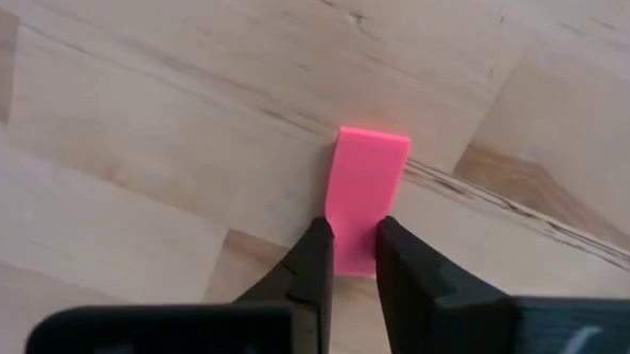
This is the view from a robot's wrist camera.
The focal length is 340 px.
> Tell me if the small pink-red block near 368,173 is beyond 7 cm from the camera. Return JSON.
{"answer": true}
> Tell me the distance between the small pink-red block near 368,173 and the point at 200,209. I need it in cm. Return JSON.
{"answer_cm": 5.2}
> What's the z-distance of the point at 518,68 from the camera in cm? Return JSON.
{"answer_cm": 8.8}
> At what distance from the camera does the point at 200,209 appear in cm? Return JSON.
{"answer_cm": 10.6}
